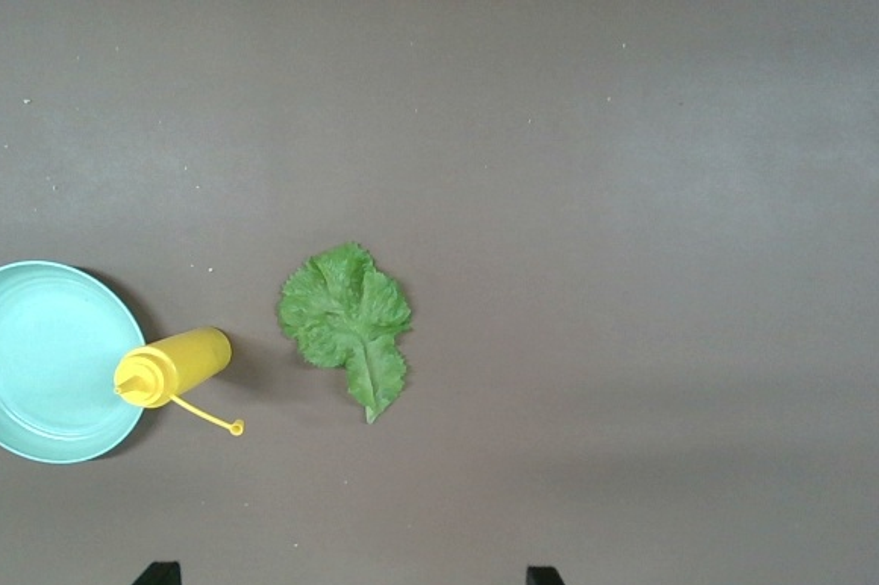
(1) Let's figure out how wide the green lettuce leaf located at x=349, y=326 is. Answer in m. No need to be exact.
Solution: about 0.14 m
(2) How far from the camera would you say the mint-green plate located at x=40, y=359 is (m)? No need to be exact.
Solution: about 0.58 m
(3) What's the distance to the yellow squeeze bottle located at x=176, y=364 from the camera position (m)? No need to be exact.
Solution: about 0.45 m
